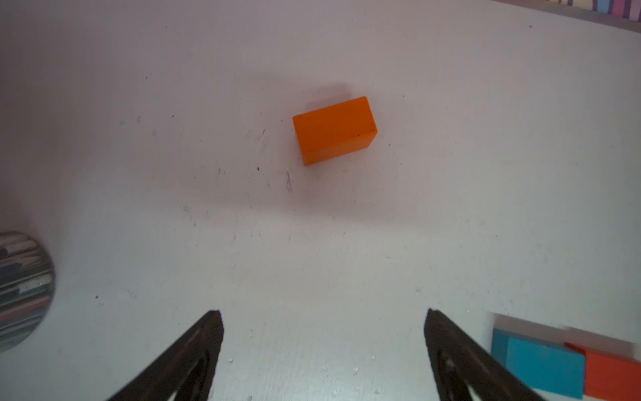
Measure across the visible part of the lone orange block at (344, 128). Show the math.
Actual size ≈ 5.9 cm
Edges: (298, 142), (374, 120)
Apparent size = √((374 − 298)² + (142 − 120)²) = 79 px
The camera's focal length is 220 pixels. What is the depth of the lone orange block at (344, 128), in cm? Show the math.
Depth = focal length × actual size ÷ apparent size = 220 × 5.9 ÷ 79 = 16.4 cm
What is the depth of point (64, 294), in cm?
17.1
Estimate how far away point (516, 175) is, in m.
0.201
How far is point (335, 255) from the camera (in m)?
0.184
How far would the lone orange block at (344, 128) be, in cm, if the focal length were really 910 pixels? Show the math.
Depth = focal length × actual size ÷ apparent size = 910 × 5.9 ÷ 79 = 68.0 cm
